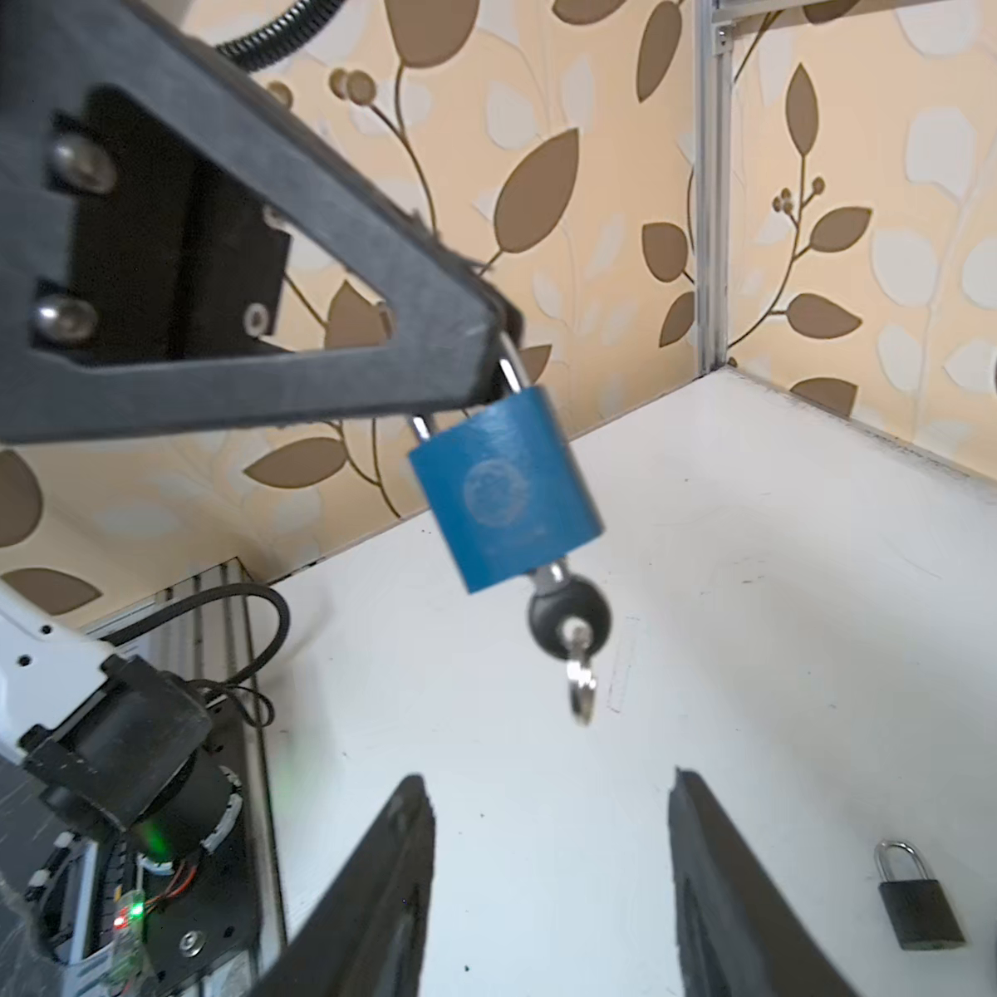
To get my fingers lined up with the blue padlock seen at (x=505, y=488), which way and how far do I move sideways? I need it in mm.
About 6 mm to the left.
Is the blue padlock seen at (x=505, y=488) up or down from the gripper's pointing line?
The gripper should go up.
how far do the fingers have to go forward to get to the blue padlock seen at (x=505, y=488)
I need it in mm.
15 mm or so.
